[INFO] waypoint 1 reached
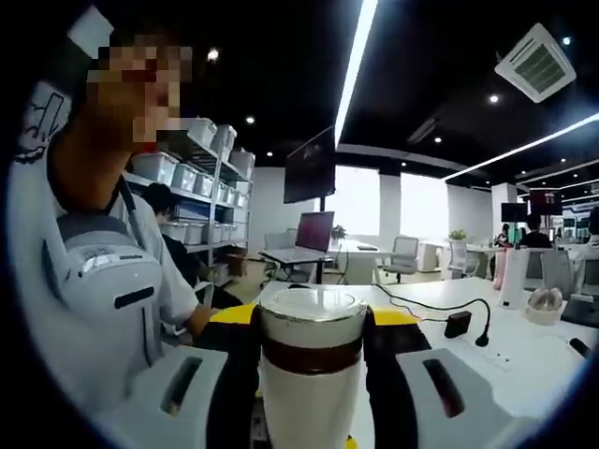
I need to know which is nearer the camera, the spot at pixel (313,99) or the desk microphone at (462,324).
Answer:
the desk microphone at (462,324)
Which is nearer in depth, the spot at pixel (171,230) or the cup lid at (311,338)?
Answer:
the cup lid at (311,338)
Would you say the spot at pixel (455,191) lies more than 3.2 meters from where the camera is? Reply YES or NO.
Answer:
YES
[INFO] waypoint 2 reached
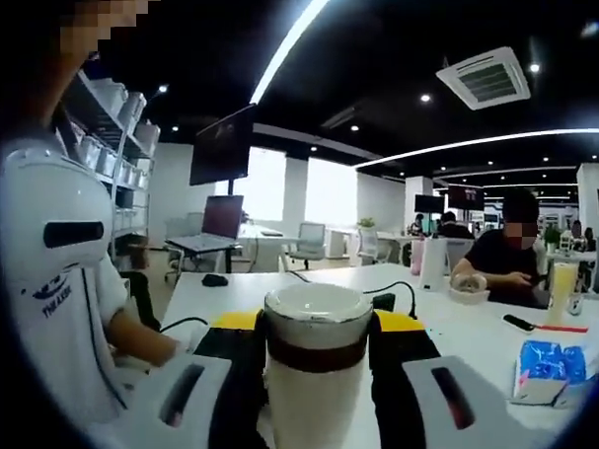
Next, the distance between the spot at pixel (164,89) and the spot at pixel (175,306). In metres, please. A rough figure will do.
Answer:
3.7 meters
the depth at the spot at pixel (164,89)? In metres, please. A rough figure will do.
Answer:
2.4 meters
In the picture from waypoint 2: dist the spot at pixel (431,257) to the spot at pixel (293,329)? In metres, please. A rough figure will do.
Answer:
0.8 meters
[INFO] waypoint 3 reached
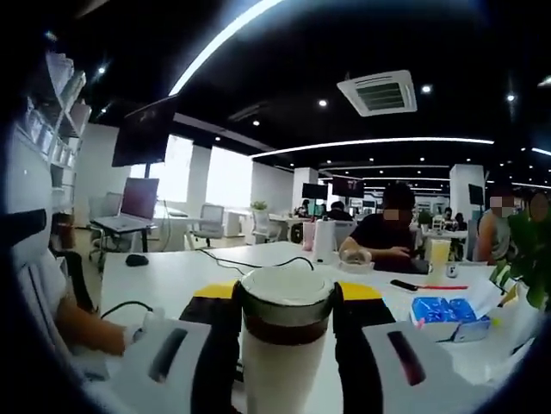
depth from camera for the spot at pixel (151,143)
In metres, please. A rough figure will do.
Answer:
0.7 meters
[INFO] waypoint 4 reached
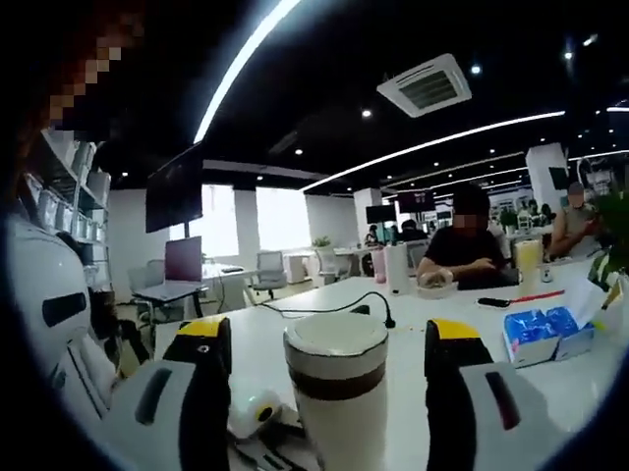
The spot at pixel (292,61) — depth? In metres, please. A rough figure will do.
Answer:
1.8 meters
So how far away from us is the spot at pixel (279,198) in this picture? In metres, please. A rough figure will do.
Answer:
5.6 meters
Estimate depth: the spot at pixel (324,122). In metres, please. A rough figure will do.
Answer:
3.2 meters
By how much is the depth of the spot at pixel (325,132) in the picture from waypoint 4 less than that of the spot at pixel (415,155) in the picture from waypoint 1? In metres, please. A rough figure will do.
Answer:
0.6 meters
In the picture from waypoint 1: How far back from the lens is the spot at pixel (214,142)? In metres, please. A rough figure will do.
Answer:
2.3 meters
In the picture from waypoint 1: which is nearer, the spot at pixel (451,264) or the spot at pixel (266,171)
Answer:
the spot at pixel (451,264)
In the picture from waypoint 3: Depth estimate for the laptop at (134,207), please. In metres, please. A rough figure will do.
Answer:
0.8 meters
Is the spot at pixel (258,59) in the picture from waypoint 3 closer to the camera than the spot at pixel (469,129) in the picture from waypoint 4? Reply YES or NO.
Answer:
YES
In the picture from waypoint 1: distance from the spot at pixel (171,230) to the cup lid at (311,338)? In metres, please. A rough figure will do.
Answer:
1.9 meters
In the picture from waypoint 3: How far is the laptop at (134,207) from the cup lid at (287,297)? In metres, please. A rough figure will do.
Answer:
1.1 meters
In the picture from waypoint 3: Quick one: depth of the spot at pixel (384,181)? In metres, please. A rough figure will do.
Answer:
5.4 meters
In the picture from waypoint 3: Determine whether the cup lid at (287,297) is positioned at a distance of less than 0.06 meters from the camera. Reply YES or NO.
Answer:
NO
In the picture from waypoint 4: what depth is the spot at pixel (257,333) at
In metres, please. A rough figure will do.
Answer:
0.6 meters
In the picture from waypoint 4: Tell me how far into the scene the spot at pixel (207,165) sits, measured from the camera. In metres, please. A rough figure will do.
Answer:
3.8 meters
